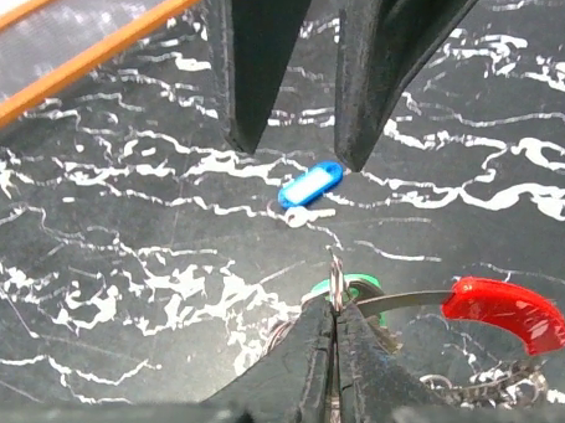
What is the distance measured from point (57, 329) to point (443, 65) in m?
0.331

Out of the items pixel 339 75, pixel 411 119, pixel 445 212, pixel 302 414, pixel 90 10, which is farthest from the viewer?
pixel 90 10

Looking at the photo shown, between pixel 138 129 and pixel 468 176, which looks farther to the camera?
pixel 138 129

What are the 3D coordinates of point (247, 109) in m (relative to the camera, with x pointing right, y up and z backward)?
(-0.009, 0.028, -0.155)

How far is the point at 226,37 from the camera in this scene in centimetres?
14.4

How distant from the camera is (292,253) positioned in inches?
13.07

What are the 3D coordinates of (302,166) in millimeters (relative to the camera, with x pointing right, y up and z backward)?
(15, 31, -380)

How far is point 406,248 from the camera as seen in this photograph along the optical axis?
312 millimetres

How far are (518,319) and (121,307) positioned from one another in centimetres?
25.1

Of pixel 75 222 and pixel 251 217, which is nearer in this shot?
pixel 251 217

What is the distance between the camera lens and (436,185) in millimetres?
336

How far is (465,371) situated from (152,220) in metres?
0.234

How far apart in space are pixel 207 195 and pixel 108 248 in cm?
7.6

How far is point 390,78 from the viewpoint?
0.138 meters

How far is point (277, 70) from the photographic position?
6.52 inches

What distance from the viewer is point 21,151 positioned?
0.483 meters

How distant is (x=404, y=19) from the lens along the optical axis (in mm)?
135
